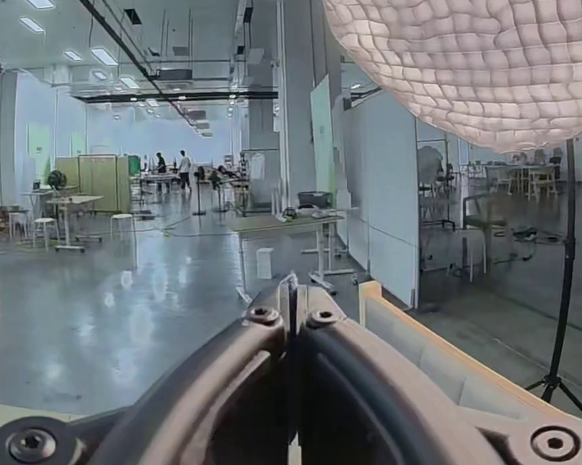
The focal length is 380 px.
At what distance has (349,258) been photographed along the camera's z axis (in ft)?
14.995

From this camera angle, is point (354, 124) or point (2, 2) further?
point (2, 2)

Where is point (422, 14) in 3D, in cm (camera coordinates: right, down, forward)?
(30.6, -48.1, 71.5)

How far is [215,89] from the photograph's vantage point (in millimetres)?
7564

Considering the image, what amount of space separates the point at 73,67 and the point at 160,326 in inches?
252.63

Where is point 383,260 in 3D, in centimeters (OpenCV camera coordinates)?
(83.1, 27.7, 338.8)

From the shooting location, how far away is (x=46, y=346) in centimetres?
238.3

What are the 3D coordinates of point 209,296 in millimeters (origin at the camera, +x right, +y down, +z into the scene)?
(-782, 646, 3649)

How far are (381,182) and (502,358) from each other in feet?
6.011

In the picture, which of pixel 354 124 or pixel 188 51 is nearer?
pixel 354 124

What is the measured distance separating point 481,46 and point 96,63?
806.7cm

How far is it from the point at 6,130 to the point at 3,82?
97.0 cm

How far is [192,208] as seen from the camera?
7.454m

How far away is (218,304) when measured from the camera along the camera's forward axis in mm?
3442

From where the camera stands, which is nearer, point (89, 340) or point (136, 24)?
point (89, 340)

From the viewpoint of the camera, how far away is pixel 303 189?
6228 mm

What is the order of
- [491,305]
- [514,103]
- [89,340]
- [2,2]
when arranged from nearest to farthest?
[514,103], [89,340], [491,305], [2,2]

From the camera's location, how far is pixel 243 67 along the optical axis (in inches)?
292.59

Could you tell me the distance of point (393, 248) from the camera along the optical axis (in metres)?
3.153

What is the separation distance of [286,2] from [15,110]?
553.4 centimetres

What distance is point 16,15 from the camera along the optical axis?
5.526 meters

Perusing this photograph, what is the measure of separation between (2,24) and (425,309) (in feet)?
28.639

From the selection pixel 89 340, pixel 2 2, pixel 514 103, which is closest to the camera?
pixel 514 103
